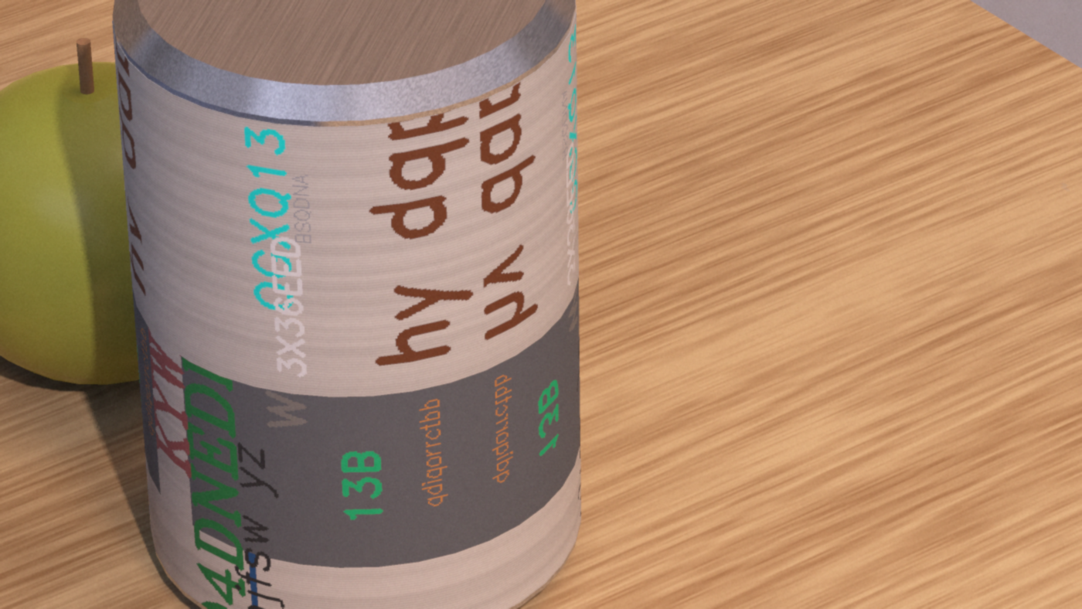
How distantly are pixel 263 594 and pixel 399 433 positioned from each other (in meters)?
0.04

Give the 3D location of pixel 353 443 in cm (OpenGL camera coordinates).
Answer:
(-3.0, -2.2, -70.6)

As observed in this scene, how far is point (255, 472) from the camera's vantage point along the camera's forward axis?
71.3 centimetres

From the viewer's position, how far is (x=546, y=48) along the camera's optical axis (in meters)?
0.69

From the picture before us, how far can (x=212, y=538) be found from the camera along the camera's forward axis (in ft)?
2.39

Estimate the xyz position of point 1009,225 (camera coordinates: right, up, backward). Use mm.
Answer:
(90, 15, -843)

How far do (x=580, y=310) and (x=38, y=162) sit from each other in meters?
0.11

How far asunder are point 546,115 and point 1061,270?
0.552 feet

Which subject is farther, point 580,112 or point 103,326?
point 580,112

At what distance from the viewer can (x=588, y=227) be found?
0.84m

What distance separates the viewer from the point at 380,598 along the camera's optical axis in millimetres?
723

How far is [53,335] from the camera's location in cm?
77.5

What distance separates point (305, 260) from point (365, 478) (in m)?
0.04

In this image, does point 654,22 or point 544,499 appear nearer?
point 544,499

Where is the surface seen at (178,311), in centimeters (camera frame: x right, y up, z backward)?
(-5.8, -0.1, -70.6)

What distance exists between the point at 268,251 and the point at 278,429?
3.4cm

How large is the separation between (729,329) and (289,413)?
0.439 feet

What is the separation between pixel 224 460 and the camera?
0.71 meters

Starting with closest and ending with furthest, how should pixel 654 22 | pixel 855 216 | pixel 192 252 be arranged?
pixel 192 252, pixel 855 216, pixel 654 22

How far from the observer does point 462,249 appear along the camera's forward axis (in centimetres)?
69.1

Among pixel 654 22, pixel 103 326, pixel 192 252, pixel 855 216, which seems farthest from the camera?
pixel 654 22

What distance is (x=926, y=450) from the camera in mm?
781

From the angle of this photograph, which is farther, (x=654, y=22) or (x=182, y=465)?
(x=654, y=22)
